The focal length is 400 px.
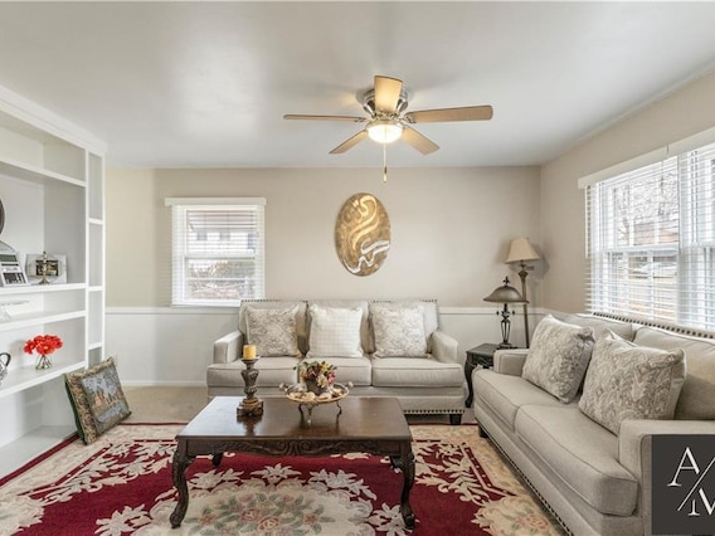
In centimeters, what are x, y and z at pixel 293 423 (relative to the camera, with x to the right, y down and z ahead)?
(-36, 87, 226)

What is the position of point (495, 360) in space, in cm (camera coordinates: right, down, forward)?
(108, 73, 321)

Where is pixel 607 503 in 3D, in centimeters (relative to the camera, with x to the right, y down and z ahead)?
(99, 94, 162)

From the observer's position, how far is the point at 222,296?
453 cm

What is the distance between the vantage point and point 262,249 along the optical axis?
4500mm

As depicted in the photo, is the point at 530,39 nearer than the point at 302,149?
Yes

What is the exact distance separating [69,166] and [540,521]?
414 centimetres

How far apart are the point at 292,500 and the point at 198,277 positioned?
2926 mm

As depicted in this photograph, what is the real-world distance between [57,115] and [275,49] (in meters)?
1.99

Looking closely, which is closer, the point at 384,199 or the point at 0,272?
the point at 0,272

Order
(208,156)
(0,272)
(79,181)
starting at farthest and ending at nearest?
(208,156) > (79,181) > (0,272)

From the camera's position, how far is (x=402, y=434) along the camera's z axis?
2.10 meters

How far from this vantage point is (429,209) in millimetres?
4535

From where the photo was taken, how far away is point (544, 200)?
4485mm

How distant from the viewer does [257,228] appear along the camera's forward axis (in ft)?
14.8

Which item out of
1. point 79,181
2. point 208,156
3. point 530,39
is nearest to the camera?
point 530,39

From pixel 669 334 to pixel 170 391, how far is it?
4324mm

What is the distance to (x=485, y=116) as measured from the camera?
236 cm

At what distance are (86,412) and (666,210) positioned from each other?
444cm

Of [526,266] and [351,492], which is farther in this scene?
[526,266]

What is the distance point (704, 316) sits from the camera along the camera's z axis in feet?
8.19

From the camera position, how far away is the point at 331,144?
144 inches

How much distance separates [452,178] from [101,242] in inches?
140
